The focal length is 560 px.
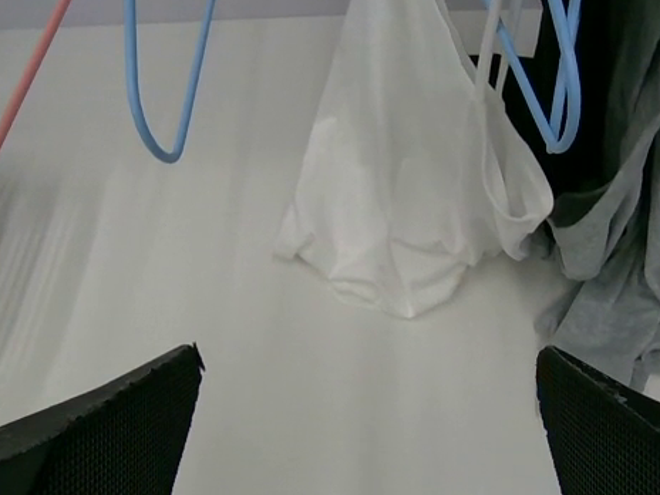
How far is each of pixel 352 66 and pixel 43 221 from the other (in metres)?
0.357

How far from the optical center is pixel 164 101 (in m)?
0.665

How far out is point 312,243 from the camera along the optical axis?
1.638 ft

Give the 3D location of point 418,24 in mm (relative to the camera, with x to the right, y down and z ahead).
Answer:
(58, -144, 364)

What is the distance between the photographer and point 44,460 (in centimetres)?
8.1

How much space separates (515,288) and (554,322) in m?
0.046

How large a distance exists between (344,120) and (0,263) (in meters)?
0.365

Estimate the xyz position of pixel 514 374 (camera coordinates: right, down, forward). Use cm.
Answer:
(15.1, 10.4, 44.2)

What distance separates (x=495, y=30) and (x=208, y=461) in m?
0.371

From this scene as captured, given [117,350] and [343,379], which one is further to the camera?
[117,350]

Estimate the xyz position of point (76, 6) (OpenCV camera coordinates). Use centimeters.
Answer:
(-31.4, -29.9, 73.3)

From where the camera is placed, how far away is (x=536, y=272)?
1.601 ft

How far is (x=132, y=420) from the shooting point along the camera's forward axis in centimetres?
10.9

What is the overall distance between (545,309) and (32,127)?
0.592 m

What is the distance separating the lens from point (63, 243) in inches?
22.52

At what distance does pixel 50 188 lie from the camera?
24.17 inches

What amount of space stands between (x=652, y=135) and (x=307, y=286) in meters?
0.317

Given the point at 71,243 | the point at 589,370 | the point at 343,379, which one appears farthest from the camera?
the point at 71,243

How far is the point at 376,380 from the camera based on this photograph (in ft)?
1.489

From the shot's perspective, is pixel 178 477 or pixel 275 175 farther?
pixel 275 175

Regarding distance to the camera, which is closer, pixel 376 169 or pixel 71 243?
pixel 376 169

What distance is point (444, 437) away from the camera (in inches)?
16.62

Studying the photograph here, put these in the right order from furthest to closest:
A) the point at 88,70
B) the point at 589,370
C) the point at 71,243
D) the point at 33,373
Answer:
1. the point at 88,70
2. the point at 71,243
3. the point at 33,373
4. the point at 589,370
